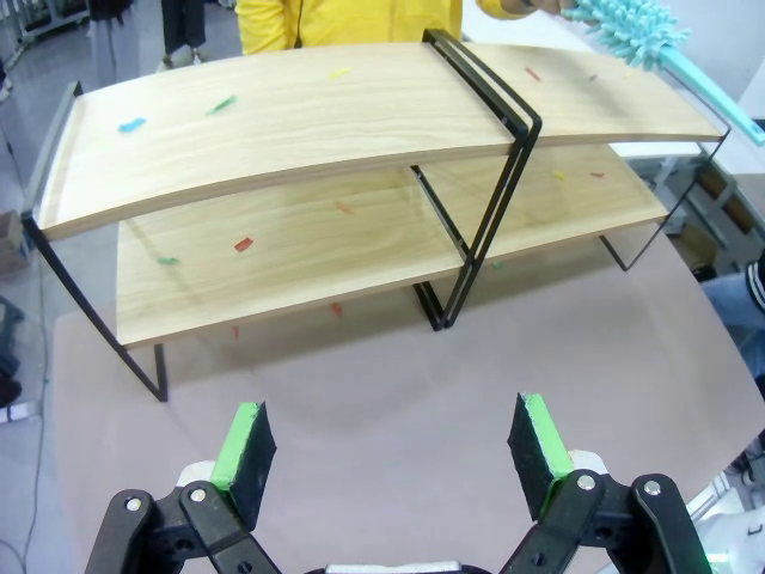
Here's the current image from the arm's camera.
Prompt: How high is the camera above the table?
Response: about 55.1cm

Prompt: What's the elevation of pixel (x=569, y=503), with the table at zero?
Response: about 46.4cm

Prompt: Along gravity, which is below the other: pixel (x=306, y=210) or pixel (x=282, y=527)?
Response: pixel (x=282, y=527)

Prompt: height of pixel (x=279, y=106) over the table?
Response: about 33.8cm

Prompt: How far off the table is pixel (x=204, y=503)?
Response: about 45.2cm

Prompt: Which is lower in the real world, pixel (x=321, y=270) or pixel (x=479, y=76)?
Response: pixel (x=321, y=270)

